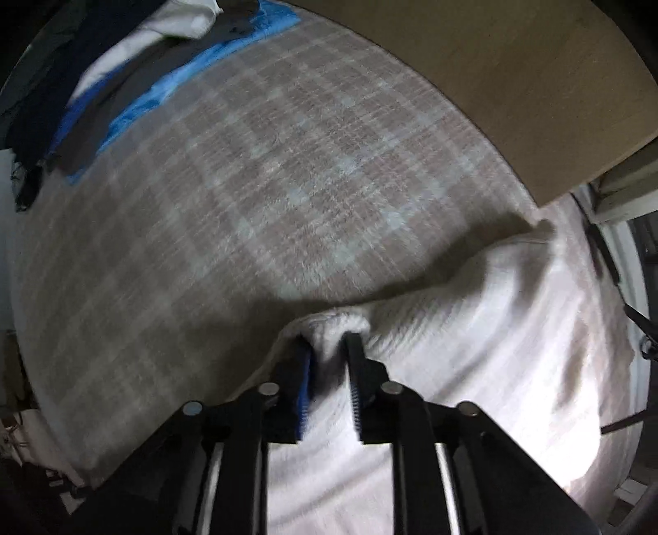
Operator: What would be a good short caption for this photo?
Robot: A gripper handling cream fabric on a plaid cloth.
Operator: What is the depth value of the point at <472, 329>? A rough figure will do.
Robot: about 13 centimetres
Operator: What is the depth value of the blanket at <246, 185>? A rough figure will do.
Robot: about 16 centimetres
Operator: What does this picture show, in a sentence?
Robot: It shows a black robotic gripper at a cream piece of fabric on a plaid-covered surface, with more fabrics piled in the corner.
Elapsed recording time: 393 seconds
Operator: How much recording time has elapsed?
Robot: 393 seconds
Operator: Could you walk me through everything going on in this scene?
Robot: A dark two-jawed gripper reaches in from the bottom and is at a bunched, cream-coloured piece of fabric. The fabric lies on a surface covered with a greyish-brown plaid cloth. A pile of dark, blue and white fabrics sits at the upper left, and a plain brown panel is at the upper right.
